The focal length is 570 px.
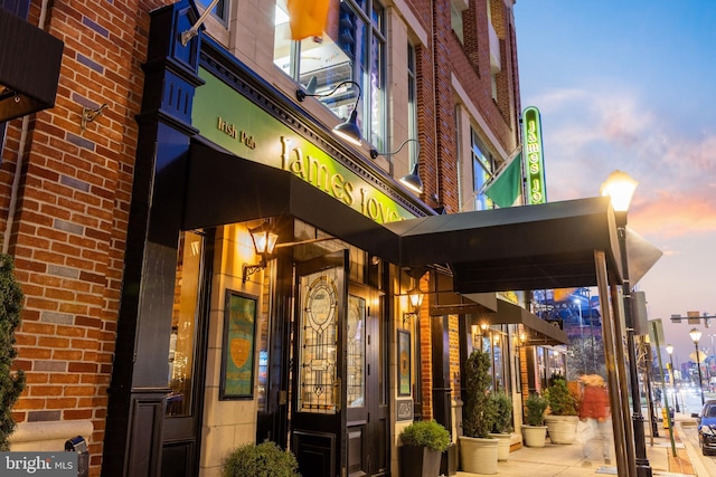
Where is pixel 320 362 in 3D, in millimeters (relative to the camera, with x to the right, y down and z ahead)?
(-460, 1525, 7031)

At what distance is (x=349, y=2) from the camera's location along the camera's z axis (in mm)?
10031

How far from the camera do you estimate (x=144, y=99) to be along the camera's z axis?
5.25 meters

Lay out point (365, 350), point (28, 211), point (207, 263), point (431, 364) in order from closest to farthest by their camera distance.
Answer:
point (28, 211)
point (207, 263)
point (365, 350)
point (431, 364)

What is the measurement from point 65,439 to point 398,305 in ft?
22.9

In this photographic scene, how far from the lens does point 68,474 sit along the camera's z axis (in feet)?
11.6

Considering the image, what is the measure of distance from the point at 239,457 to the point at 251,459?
16 centimetres

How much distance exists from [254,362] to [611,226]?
13.6ft

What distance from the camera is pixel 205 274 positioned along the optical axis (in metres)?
6.05

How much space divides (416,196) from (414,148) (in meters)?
1.11

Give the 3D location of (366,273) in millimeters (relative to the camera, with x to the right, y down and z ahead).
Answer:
(139, 575, 9492)

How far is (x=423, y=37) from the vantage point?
504 inches

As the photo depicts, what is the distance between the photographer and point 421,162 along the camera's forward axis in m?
12.0

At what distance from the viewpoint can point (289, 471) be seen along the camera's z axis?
5.73m

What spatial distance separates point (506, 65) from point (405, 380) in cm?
1422

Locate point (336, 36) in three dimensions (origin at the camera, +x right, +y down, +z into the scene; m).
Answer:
(-0.36, -3.30, 9.32)

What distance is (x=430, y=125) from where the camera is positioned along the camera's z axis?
12.5 meters

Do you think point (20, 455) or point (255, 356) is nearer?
point (20, 455)

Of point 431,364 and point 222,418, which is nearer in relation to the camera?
point 222,418

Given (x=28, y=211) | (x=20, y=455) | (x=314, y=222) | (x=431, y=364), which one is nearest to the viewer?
(x=20, y=455)

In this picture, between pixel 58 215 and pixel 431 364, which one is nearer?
pixel 58 215

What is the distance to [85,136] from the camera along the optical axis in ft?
15.3

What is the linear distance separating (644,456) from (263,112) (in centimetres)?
650
